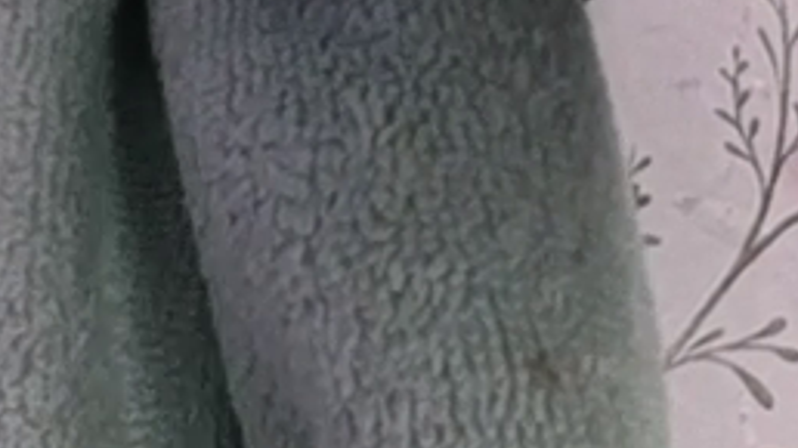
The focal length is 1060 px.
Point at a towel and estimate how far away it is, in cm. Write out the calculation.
Position in the image: (403, 168)
Edges: (226, 372), (642, 279)
Apparent size = √((642 − 226)² + (372 − 279)²) = 426 px
Physical size ≈ 3.7 cm
Distance from the camera = focal length × physical size / apparent size = 1060 × 3.7 / 426 = 9.2 cm
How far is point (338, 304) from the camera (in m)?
0.08
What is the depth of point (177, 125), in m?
0.10
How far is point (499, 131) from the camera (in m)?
0.09
